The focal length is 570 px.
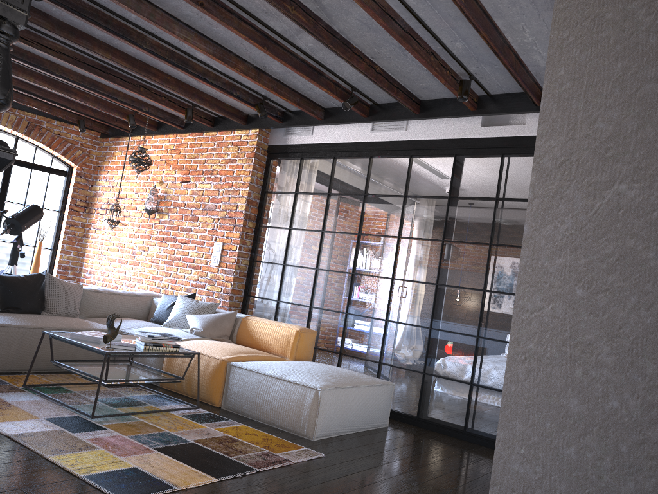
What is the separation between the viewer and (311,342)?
5031mm

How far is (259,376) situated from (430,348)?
1515mm

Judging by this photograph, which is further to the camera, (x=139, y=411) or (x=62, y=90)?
(x=62, y=90)

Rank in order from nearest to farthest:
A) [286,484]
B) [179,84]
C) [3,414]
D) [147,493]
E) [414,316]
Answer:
[147,493] → [286,484] → [3,414] → [414,316] → [179,84]

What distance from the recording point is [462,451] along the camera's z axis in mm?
4113

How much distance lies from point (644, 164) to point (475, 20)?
115 inches

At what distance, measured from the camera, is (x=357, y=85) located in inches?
189

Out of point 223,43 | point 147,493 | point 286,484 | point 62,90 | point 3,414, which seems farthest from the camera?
point 62,90

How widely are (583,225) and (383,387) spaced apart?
3.97 metres

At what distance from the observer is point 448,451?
159 inches

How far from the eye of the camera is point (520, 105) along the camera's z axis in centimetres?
437

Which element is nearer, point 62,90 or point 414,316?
point 414,316

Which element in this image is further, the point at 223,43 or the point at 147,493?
the point at 223,43

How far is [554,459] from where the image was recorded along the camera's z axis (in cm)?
59

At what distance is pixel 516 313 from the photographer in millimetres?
635

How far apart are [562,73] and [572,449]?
409mm

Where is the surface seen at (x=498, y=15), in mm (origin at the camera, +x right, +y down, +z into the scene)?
(995, -1379, 3347)

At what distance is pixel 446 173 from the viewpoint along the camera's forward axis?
4927 mm

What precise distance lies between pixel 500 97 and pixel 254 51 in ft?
6.43

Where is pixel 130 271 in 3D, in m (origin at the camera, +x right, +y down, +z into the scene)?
(-2.42, 0.25, 6.97)

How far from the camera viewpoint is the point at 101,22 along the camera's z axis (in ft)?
13.6

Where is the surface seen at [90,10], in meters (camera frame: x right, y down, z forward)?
(-1.70, -1.71, 4.07)

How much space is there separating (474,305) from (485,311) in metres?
0.10
